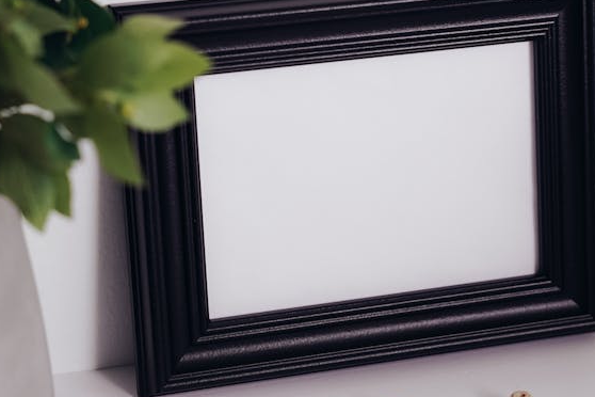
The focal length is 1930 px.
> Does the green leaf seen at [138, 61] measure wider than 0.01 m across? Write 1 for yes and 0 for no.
1
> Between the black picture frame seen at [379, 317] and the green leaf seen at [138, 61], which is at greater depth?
The black picture frame.
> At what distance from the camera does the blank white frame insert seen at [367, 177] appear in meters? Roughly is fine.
0.90 m.
